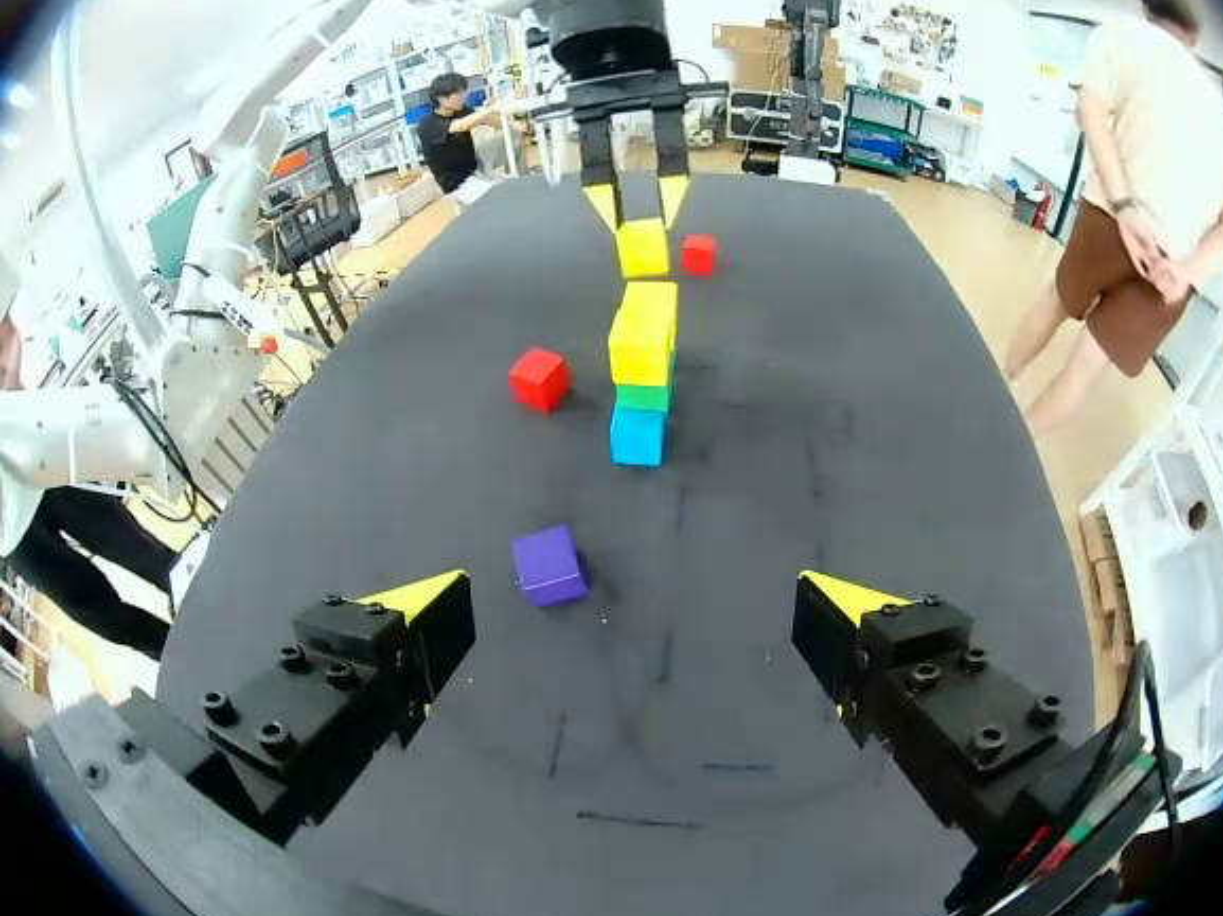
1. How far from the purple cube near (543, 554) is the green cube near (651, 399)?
107 millimeters
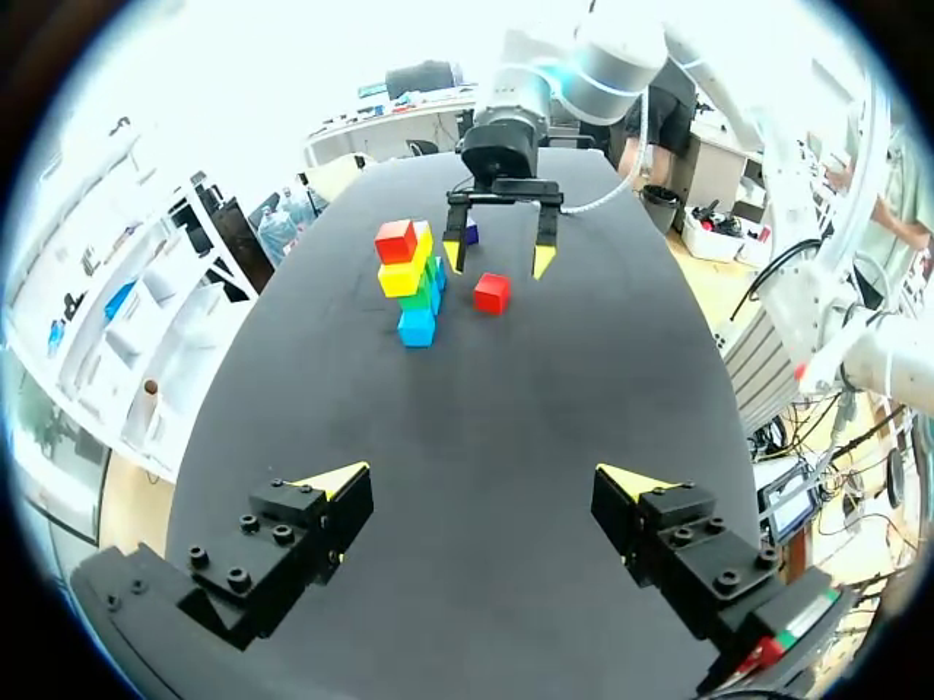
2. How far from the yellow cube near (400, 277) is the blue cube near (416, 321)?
55 millimeters
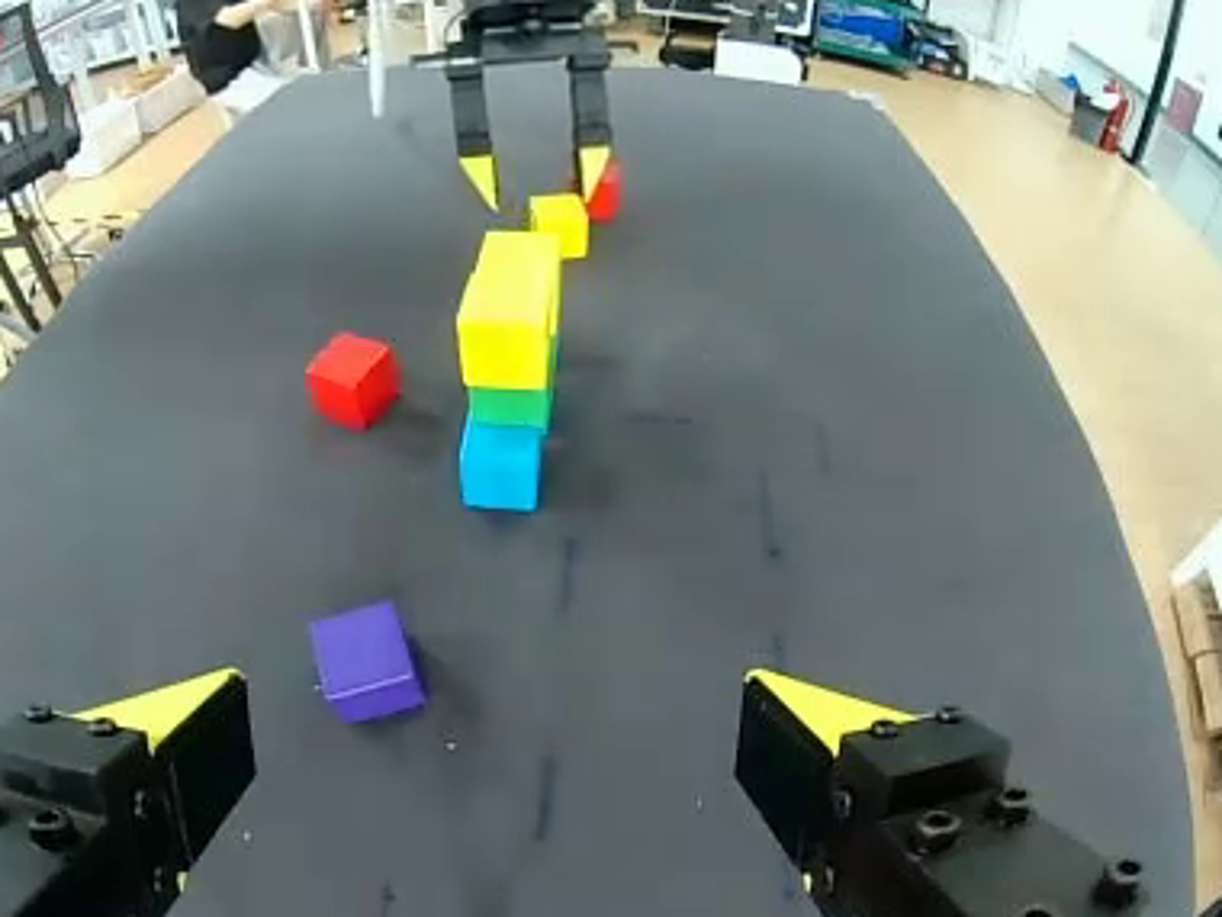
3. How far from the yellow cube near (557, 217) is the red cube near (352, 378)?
171 millimeters
